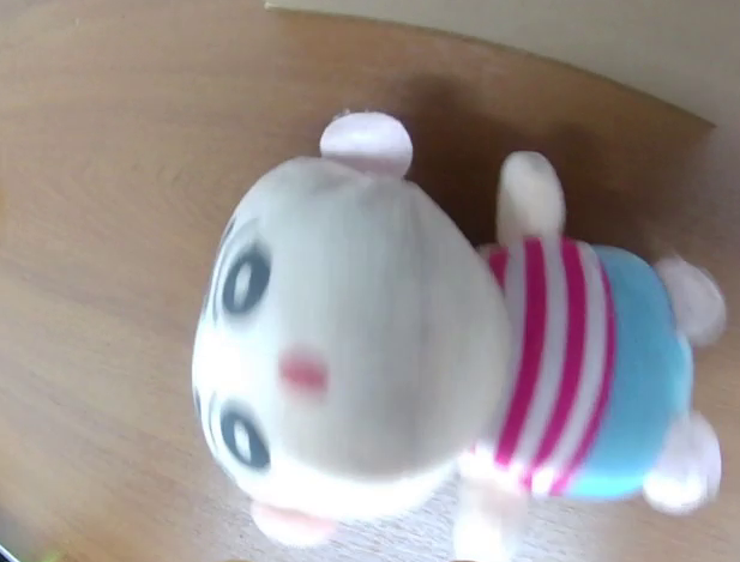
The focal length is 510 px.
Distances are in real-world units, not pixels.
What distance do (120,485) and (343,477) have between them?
0.206 meters

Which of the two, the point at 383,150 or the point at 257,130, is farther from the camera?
the point at 257,130

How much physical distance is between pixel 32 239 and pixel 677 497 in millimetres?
353

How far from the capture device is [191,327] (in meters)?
0.233

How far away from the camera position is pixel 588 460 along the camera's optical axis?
0.126m

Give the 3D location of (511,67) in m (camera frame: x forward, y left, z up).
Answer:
(0.202, -0.062, 0.095)

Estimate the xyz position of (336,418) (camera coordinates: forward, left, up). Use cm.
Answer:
(10.6, 0.7, -3.0)

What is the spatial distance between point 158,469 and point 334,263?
7.58 inches

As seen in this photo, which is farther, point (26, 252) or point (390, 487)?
point (26, 252)

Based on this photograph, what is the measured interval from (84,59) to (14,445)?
264 millimetres

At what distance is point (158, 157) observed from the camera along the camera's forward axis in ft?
0.790

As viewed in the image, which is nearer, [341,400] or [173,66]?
[341,400]

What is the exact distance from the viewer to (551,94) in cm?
19.8

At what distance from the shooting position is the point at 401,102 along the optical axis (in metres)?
0.213

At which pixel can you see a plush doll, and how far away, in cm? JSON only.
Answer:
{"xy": [399, 360], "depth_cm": 10.8}

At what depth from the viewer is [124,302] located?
0.798 feet

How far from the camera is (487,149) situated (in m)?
0.204

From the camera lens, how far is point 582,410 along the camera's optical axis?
0.126 m
